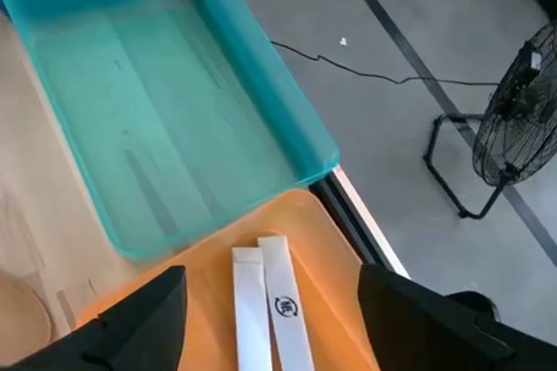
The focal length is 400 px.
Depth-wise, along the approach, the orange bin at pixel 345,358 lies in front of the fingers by 0.17 m.
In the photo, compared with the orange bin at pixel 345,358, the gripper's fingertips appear higher.
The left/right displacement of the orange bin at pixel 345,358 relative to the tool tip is 0.07 m right.
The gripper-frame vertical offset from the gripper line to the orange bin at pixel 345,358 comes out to 0.17 m down.
